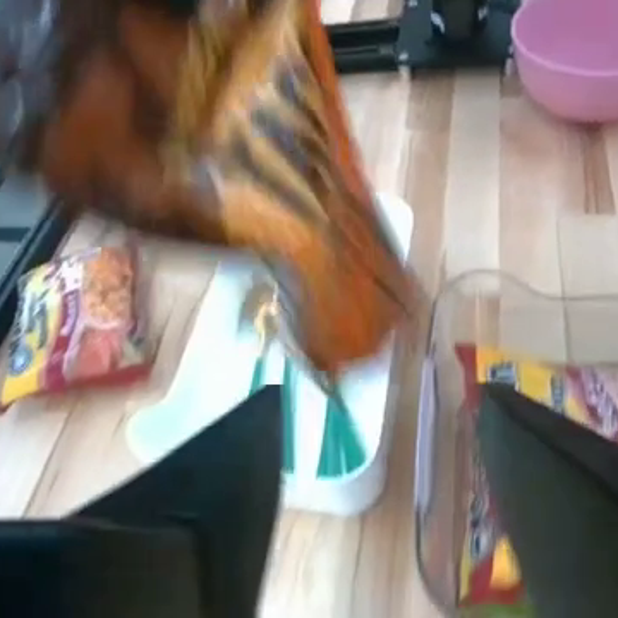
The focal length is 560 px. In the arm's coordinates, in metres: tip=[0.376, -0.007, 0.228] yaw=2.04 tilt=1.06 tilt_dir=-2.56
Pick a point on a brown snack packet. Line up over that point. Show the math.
Brown snack packet: pixel (160, 103)
Spot straight below the gripper: below the image
Gap right in the image ≈ -0.023 m
Gap up in the image ≈ 0.017 m
Image right, in the arm's axes = (cos(yaw), sin(yaw)) = (cos(2.04), sin(2.04)) = (-0.452, 0.892)
Image up, in the arm's axes = (-sin(yaw), cos(yaw)) = (-0.892, -0.452)
Move = gap right × image right + gap up × image up = -0.023 × (-0.452, 0.892) + 0.017 × (-0.892, -0.452) = (-0.005, -0.028) m
Goal = tip + move = (0.376, -0.007) + (-0.005, -0.028) = (0.371, -0.035) m
Length of the move = √((-0.005)² + (-0.028)²) = 0.028 m
Lined up already (within 0.02 m)? 0.028 ≥ 0.02, so no
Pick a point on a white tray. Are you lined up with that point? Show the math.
White tray: pixel (210, 385)
Spot straight below the gripper: below the image
Gap right in the image ≈ -0.139 m
Gap up in the image ≈ 0.147 m
Image right, in the arm's axes = (cos(yaw), sin(yaw)) = (cos(2.04), sin(2.04)) = (-0.452, 0.892)
Image up, in the arm's axes = (-sin(yaw), cos(yaw)) = (-0.892, -0.452)
Move = gap right × image right + gap up × image up = -0.139 × (-0.452, 0.892) + 0.147 × (-0.892, -0.452) = (-0.068, -0.190) m
Goal = tip + move = (0.376, -0.007) + (-0.068, -0.190) = (0.308, -0.197) m
Length of the move = √((-0.068)² + (-0.190)²) = 0.202 m
Lined up (within 0.02 m)? 0.202 ≥ 0.02, so no
